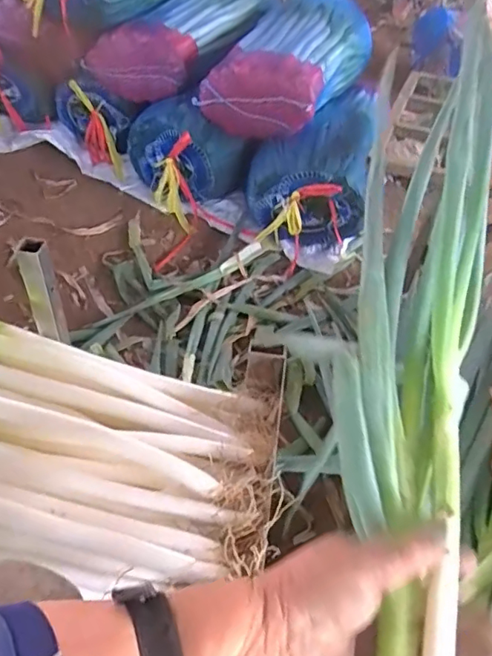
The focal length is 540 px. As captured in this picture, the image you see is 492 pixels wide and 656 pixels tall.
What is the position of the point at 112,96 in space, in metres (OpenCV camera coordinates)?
(-0.347, -0.603, 1.388)

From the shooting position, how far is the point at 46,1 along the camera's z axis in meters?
1.281

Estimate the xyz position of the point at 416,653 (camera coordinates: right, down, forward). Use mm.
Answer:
(94, 179, 302)

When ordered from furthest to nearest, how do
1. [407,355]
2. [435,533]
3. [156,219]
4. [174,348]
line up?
[156,219] > [174,348] > [407,355] > [435,533]

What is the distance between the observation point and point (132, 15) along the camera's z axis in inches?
51.44

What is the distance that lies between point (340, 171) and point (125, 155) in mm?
644

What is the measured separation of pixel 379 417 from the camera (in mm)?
380

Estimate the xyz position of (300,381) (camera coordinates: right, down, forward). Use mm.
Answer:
(101, 100, 1010)

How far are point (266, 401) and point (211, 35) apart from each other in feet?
3.586

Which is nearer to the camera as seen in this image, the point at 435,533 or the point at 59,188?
the point at 435,533

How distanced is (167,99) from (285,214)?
0.433 m

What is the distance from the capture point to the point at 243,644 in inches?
11.09

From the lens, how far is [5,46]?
1.386 meters

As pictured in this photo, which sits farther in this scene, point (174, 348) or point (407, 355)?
point (174, 348)

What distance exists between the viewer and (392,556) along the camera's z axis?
0.312m

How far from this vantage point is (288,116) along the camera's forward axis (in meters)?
1.213

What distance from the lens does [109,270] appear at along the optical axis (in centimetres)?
121.4

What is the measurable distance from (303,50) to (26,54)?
729mm

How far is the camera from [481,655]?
1.014 feet

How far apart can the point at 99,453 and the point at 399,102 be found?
1.148 metres

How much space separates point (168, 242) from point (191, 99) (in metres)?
0.338

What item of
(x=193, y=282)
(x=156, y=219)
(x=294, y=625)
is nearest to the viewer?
(x=294, y=625)

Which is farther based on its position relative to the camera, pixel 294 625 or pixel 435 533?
pixel 435 533
